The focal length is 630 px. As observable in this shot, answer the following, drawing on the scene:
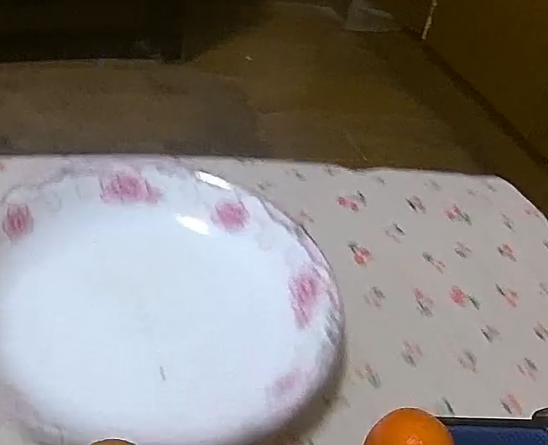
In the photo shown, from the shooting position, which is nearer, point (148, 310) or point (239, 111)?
point (148, 310)

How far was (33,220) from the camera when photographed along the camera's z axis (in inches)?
12.50

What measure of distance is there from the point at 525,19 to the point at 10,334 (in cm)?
93.7

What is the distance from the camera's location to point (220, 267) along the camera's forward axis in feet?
1.101

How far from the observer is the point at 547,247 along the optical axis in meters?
0.436

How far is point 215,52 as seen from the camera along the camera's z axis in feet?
4.019

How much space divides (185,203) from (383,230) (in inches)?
5.23

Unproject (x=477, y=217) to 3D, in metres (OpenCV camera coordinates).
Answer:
(0.148, -0.008, 0.440)

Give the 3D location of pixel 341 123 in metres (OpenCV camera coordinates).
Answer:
(0.122, -0.175, 1.101)

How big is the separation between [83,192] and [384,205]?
19.7 centimetres

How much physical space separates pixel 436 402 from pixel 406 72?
107.8 cm

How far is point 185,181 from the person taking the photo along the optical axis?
35.5 cm

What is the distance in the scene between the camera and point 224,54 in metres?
1.224

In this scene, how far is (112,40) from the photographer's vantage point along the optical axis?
1081mm

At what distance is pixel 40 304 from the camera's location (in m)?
0.289

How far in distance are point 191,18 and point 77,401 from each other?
121.4 cm

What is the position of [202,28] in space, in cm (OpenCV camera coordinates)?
(-13.6, -42.1, 130.9)

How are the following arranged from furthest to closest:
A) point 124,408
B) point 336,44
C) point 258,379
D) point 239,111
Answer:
1. point 336,44
2. point 239,111
3. point 258,379
4. point 124,408

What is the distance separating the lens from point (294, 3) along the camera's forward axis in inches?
61.02

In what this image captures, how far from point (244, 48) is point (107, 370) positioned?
1.090m

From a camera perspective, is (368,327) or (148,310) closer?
(148,310)

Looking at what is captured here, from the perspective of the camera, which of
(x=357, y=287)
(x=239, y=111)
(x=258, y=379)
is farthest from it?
(x=239, y=111)

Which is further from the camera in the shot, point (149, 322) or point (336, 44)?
point (336, 44)
